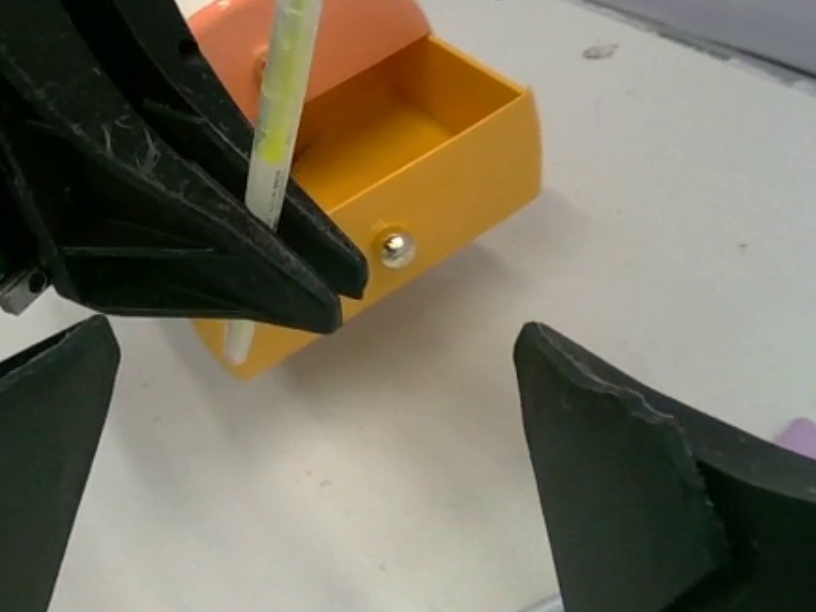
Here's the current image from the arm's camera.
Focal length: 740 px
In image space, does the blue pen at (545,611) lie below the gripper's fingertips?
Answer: yes
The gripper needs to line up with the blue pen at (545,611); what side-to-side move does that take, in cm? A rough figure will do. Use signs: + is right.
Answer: 11
